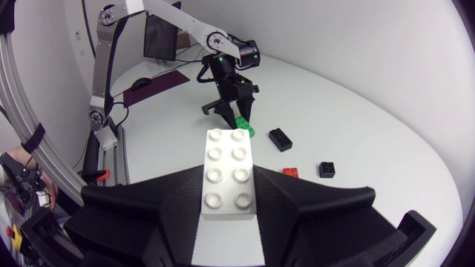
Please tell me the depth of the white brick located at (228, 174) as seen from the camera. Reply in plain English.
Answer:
Around 10.7 cm.
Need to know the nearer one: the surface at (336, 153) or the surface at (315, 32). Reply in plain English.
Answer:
Closer: the surface at (336, 153)
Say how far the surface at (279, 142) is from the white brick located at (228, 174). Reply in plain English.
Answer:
My estimate is 30.9 cm.
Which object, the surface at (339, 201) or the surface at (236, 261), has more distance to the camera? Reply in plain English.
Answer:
The farther one is the surface at (236, 261).
